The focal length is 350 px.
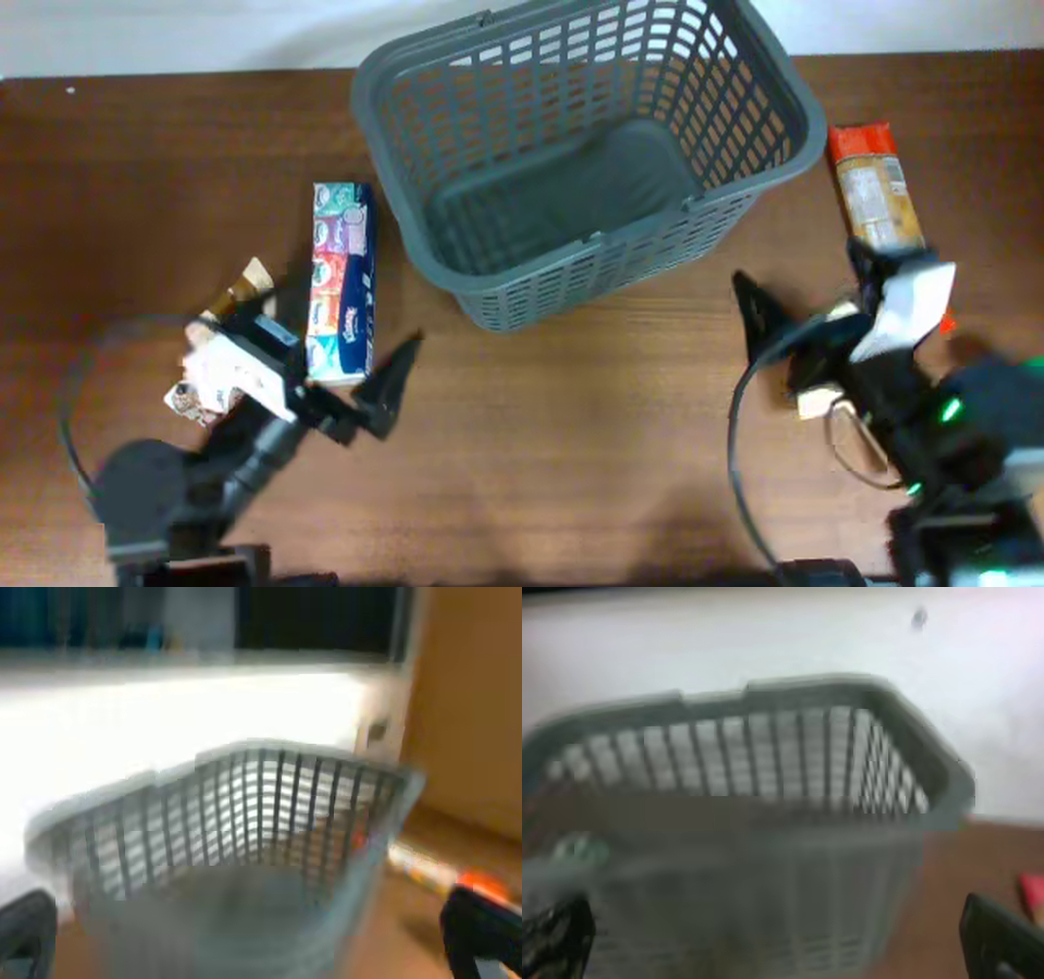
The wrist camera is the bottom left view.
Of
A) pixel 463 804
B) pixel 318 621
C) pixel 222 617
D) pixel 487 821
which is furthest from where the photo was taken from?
pixel 463 804

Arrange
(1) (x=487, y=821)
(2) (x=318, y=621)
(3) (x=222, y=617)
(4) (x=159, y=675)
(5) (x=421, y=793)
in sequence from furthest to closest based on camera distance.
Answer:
(5) (x=421, y=793)
(1) (x=487, y=821)
(2) (x=318, y=621)
(3) (x=222, y=617)
(4) (x=159, y=675)

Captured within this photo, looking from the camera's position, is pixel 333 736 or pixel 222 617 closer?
pixel 222 617

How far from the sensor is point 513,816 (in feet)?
2.953

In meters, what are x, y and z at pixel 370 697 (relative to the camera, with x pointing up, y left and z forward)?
(0.221, -0.284, 0.912)

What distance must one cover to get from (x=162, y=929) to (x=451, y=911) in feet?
0.656

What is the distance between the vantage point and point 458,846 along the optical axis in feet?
2.657

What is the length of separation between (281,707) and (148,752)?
295 millimetres

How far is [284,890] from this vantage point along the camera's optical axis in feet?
1.970

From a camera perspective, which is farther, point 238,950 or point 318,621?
point 318,621

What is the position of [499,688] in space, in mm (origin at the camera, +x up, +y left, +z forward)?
(240, -608, 885)

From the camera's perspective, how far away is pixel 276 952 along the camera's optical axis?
0.214 metres

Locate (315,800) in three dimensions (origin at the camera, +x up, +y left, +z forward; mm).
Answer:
(-30, -94, 618)

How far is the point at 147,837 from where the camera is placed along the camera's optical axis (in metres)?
0.460

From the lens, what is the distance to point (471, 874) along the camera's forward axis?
71.8cm

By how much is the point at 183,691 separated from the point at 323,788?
0.964ft

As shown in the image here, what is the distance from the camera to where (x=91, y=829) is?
0.377 metres

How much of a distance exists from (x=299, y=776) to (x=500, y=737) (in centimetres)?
63.0

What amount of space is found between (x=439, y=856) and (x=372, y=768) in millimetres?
369

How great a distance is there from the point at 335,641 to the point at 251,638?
24.4cm

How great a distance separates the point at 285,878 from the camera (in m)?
0.628

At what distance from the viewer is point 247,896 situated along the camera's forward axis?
1.904ft

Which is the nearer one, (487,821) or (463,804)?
(487,821)
